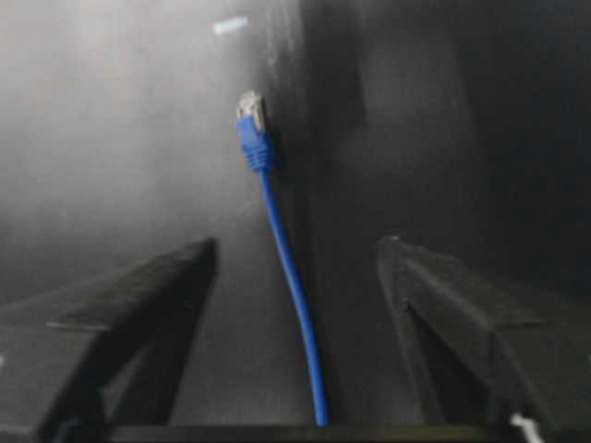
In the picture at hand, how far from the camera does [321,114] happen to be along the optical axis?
26.9 centimetres

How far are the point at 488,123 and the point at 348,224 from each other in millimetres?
72

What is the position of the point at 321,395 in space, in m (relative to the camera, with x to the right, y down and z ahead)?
(0.011, 0.064, 0.233)

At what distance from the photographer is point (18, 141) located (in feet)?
1.01

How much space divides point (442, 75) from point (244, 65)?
93mm

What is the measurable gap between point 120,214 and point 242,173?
0.06 m

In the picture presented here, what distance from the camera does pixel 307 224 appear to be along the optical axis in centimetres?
25.9

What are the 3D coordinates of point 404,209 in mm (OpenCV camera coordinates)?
(47, -8, 250)

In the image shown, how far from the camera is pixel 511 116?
250mm

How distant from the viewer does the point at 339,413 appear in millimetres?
237

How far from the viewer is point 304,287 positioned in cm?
25.3

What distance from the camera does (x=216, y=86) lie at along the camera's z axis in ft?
0.94

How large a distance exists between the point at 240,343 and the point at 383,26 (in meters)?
0.16

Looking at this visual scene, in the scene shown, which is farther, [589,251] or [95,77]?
[95,77]

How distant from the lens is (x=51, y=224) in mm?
290

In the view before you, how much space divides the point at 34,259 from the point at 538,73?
9.56 inches

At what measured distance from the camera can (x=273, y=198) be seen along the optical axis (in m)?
0.27

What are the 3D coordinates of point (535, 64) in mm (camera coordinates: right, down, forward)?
(103, -70, 253)

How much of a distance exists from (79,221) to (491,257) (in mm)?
187

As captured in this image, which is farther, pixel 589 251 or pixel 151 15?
pixel 151 15
